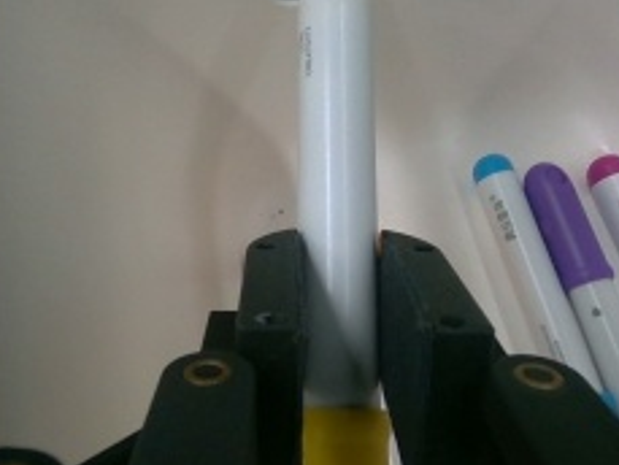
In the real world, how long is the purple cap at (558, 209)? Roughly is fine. 0.04 m
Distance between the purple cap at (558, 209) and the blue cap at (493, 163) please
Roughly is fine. 0.03 m
